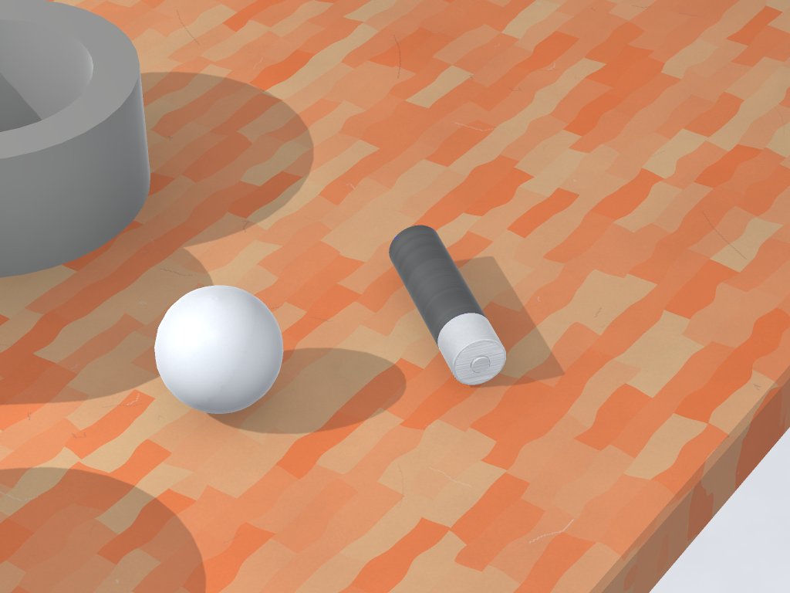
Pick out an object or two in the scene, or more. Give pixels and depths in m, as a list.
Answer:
- battery (447,306): 0.642 m

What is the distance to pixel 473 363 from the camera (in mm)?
630

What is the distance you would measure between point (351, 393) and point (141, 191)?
0.128 m

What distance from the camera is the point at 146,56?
79.7cm

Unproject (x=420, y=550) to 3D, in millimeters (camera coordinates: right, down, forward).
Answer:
(7, 74, 580)

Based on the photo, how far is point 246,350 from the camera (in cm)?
60.4

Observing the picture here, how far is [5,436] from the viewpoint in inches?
24.39

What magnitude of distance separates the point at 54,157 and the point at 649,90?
24.2 centimetres

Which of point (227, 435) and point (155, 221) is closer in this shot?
point (227, 435)

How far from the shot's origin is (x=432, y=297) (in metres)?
0.648

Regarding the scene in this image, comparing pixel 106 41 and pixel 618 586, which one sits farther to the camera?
pixel 106 41

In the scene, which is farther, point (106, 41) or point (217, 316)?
point (106, 41)

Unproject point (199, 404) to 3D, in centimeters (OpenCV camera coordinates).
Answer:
(-6.0, 3.3, 61.1)

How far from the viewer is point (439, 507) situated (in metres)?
0.594

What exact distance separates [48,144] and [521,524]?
0.205m

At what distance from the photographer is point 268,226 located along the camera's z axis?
706mm

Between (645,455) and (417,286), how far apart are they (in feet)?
0.318

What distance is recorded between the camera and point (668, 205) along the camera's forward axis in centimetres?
71.5
